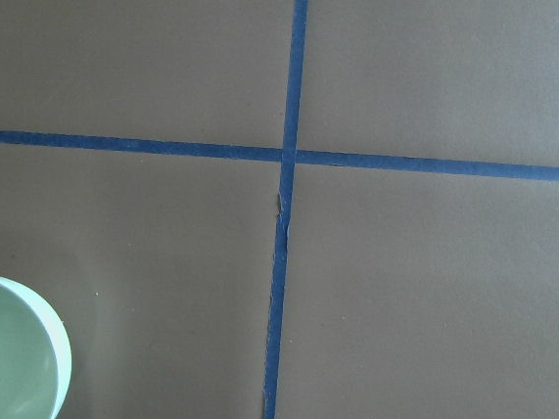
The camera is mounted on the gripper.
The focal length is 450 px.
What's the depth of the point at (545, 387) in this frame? 0.335 m
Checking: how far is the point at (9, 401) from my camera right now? 0.337 m
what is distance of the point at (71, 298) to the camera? 0.345 m
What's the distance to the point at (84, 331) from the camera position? 0.345 m
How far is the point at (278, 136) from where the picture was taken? 0.340 m
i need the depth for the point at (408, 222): 0.337 m
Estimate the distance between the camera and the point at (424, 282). 0.337 m
